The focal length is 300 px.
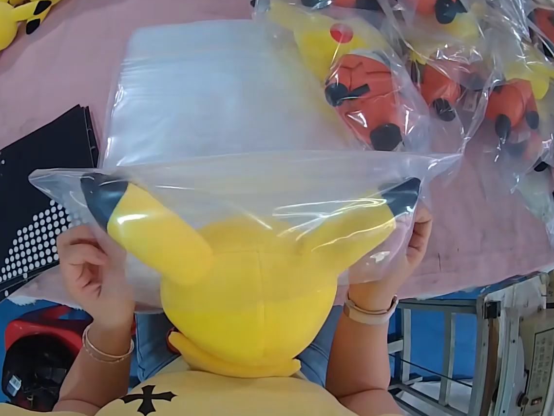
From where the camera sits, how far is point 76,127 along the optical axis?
16.48 inches

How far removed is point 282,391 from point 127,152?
0.403 metres

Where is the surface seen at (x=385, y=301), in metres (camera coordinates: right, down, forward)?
(0.119, 0.097, 0.296)

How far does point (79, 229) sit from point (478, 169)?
2.276 feet

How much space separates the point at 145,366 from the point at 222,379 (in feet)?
0.990

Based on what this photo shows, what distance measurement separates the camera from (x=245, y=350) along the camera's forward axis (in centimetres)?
22.1

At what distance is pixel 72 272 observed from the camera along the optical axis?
0.690 feet

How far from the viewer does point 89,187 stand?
6.82 inches

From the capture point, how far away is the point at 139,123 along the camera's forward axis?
1.468 ft

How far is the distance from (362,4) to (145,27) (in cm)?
43.1

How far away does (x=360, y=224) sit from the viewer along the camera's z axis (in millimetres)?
207

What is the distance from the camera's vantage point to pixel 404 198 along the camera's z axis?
20.5cm

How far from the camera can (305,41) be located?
456mm

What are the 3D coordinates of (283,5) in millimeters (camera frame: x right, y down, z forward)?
(26, -356, 441)

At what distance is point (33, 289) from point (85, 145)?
26.0cm

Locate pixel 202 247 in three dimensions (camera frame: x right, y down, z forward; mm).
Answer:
(-56, 30, 220)

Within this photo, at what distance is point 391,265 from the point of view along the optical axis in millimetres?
275
